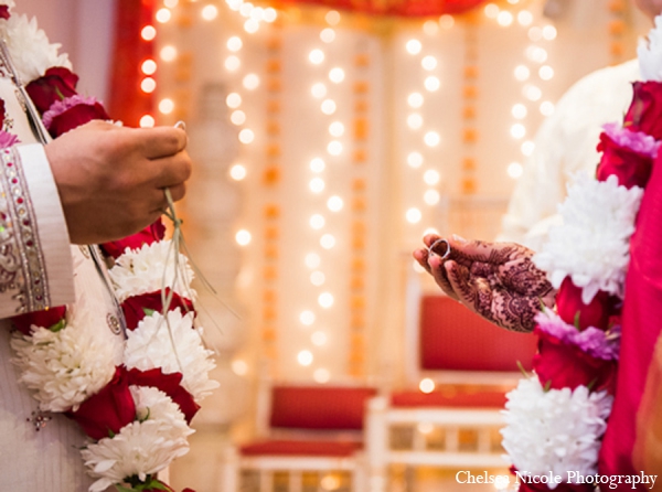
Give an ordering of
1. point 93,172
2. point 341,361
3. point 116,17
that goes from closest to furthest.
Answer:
point 93,172 → point 116,17 → point 341,361

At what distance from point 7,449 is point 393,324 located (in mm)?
3542

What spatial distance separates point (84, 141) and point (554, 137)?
1253 millimetres

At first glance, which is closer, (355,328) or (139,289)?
(139,289)

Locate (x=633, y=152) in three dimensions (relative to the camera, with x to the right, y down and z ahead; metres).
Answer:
(0.31, -0.09, 0.69)

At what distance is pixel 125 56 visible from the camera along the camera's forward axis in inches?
110

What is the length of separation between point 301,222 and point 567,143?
2.71 meters

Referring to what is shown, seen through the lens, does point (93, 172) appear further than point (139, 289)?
No

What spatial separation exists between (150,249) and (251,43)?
11.5 ft

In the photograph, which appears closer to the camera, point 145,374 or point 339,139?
point 145,374

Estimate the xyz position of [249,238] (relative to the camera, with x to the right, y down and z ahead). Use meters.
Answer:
(-0.48, -0.04, 4.08)

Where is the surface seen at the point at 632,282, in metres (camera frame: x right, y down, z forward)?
(0.28, 0.03, 0.64)

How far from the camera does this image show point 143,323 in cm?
83

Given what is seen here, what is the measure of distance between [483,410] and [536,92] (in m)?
2.13

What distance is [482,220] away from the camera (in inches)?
158

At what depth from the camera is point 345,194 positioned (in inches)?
164

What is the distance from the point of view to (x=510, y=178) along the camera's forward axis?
407cm

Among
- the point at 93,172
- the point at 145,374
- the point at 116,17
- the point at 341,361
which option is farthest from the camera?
the point at 341,361

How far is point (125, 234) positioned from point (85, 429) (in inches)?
9.8

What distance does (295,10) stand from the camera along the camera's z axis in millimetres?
4176

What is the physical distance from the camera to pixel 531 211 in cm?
168

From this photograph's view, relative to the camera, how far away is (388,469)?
2857 mm

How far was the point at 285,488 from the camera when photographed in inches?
147
